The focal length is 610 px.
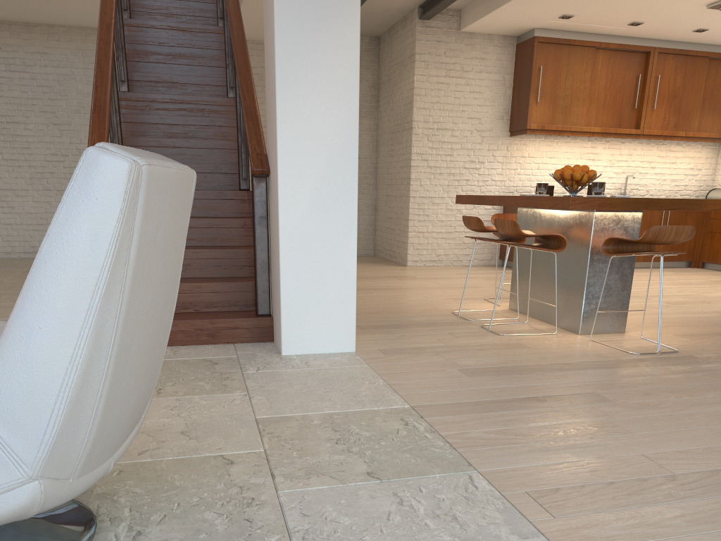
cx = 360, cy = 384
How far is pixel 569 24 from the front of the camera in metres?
7.05

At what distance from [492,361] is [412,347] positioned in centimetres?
54

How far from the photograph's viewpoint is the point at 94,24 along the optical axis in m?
7.60

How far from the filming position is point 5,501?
3.91 feet

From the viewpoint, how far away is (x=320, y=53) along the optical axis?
3.18m

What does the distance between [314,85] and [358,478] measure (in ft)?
7.30

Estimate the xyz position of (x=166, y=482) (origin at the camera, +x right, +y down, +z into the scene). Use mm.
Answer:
(-634, 320, 2007)

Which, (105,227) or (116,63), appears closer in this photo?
(105,227)

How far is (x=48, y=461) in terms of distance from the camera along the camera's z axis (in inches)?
48.2

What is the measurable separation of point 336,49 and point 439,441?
7.12 feet

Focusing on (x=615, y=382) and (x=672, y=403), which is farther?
(x=615, y=382)

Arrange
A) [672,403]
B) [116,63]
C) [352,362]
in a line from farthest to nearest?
[116,63], [352,362], [672,403]

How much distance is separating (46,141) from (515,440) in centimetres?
804

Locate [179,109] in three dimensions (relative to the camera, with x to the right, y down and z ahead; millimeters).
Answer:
(-1528, -2320, 5172)

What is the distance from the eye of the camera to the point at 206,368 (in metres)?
3.30

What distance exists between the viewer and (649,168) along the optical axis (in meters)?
8.61

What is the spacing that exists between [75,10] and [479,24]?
463cm

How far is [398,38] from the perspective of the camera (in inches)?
311

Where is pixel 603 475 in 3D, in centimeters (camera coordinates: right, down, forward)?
(84, 31, 212)

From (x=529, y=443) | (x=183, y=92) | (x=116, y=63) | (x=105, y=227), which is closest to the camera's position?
(x=105, y=227)

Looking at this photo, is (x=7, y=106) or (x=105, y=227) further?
(x=7, y=106)

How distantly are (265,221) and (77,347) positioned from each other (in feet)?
8.93

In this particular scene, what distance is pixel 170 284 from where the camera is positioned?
150 cm
